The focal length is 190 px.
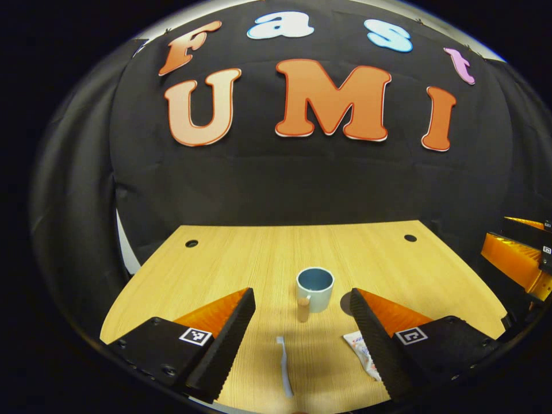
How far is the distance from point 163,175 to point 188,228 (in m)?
0.27

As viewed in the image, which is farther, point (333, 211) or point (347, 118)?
point (333, 211)

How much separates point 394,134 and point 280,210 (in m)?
0.49

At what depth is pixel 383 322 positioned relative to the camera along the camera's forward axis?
0.07 metres

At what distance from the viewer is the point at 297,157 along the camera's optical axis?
0.53m

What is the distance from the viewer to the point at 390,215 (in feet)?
1.99

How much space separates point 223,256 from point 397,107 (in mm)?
765

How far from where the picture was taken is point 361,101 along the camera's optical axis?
1.307 feet

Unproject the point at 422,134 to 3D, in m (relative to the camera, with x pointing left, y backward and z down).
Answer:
(-0.477, -0.413, -0.282)

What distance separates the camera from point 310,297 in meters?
0.29

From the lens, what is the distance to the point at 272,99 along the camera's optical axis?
0.44 m

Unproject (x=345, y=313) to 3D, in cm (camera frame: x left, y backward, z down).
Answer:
(-13.8, -30.5, 26.0)

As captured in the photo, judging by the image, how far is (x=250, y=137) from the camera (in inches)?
20.04

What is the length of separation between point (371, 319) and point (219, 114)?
0.60m

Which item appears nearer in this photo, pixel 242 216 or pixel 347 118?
pixel 347 118

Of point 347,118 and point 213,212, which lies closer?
point 347,118

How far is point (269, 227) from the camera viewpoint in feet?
2.26

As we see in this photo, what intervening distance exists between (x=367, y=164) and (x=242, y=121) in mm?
420

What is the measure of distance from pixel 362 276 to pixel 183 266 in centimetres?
52.4

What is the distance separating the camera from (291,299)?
36.4cm

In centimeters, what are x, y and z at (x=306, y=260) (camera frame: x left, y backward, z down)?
(-8.5, -49.7, 17.4)
